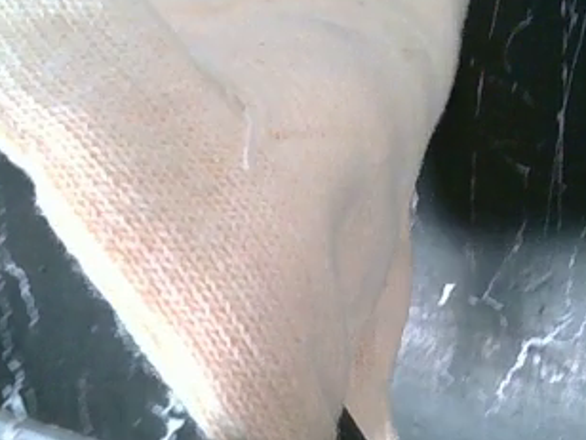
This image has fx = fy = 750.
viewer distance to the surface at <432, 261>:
222 millimeters.
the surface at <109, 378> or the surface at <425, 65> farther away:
The surface at <109, 378>.
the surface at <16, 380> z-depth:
309 millimeters.
